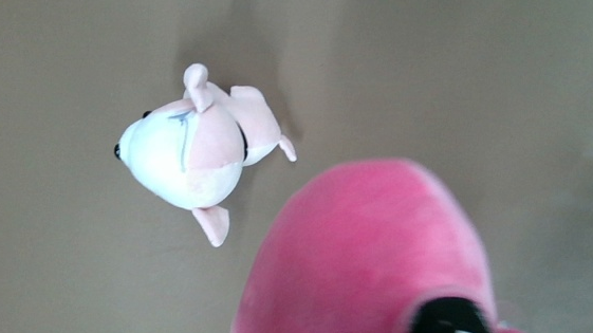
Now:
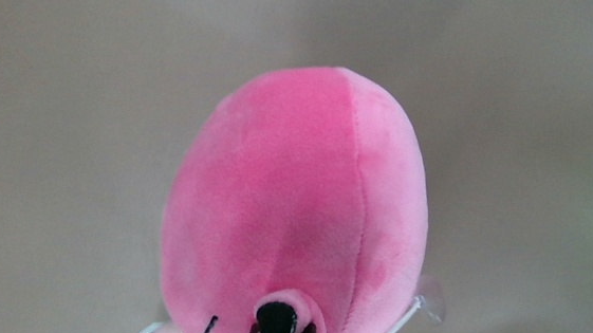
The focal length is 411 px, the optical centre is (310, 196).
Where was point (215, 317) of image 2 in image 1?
moved
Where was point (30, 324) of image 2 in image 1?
[22, 184]
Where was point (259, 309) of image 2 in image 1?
moved
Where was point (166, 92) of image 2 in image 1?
out of view
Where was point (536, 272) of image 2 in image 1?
[591, 52]
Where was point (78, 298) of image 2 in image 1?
[71, 141]
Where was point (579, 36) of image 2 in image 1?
out of view
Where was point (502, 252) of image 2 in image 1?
[548, 26]
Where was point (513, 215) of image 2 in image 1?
out of view
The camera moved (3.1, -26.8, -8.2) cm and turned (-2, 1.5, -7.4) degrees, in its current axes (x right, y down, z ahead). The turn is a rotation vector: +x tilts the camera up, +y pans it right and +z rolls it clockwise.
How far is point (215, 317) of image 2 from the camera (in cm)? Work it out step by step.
Match in image 1: it moved, so can't triangulate
Depth by eye ≈ 15.7 cm
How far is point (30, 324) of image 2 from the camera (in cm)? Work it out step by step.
Match in image 1: (22, 184)
Lens distortion: small
Corrected for the turn = (22, 184) rotated by (2, -1.5, 7.4) degrees = (10, 131)
Shift in y = 131 − 324 = -193 px
Pixels from centre = 131 − 196 = -65 px
Depth = (focal length × move down − pixels from centre × move ahead) / shift = (411 × (-26.8) − (-65) × (-8.2)) / (-193) = (-11014.8 − 533) / (-193) = -11547.8 / (-193) = 59.8 cm
